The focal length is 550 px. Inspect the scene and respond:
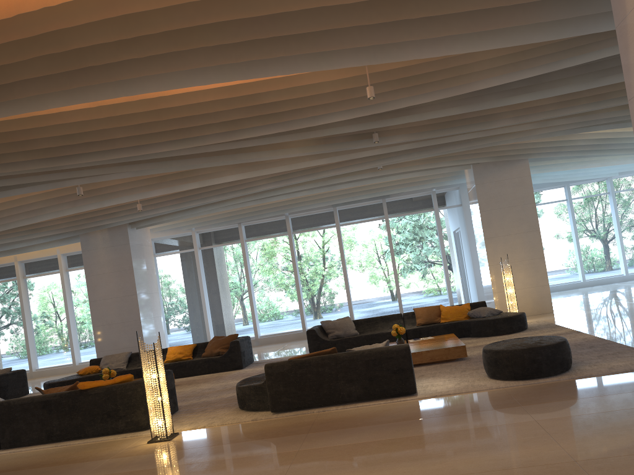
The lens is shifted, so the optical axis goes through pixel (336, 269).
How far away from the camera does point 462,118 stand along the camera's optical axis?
874 cm

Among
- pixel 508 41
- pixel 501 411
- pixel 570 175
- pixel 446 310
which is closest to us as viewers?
pixel 501 411

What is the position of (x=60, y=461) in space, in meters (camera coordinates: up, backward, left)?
(-1.98, -5.65, 2.83)

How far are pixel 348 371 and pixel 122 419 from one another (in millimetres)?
2710

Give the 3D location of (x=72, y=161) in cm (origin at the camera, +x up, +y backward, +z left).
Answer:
(145, -736, 354)

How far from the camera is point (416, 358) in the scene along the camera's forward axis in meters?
7.87

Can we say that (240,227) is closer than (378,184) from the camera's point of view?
No

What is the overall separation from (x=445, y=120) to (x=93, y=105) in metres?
5.15

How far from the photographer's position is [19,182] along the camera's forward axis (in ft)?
26.0

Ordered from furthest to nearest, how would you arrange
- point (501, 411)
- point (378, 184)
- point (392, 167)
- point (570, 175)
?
point (570, 175) > point (378, 184) > point (392, 167) > point (501, 411)

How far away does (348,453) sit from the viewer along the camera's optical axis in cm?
444

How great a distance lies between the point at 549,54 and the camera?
21.5 feet

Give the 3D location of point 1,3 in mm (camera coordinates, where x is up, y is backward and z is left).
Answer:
(2167, -4473, 2725)

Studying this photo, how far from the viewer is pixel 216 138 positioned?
7.42 meters

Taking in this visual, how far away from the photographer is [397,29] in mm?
5300

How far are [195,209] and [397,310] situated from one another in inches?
242

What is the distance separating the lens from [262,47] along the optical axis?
17.1 feet

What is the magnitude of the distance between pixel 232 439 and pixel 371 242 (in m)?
10.5

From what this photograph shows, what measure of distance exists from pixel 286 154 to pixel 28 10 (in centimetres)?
472

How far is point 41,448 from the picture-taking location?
638 cm

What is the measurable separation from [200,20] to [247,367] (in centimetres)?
745

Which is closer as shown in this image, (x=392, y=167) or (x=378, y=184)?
(x=392, y=167)

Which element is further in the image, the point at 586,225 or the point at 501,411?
the point at 586,225
